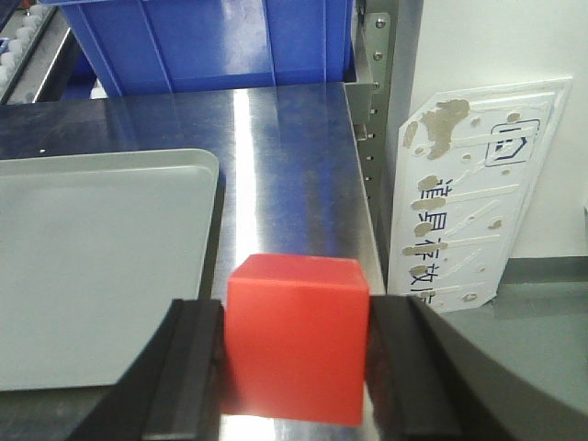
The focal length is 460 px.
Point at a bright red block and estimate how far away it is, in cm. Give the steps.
Pixel: (297, 335)
Edges: (289, 419), (300, 255)
Span in pixels = sqrt((300 - 289)^2 + (419 - 255)^2) = 164 px
Real span ≈ 3.9 cm
Distance from the camera = focal length * real span / span in pixels = 460 * 3.9 / 164 = 10.9 cm
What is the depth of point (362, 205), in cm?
40.2
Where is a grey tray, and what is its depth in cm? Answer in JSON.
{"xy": [92, 267], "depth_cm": 36.8}
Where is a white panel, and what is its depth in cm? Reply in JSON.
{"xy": [478, 184], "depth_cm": 94.1}
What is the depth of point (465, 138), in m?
0.863
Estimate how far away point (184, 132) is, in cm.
50.4
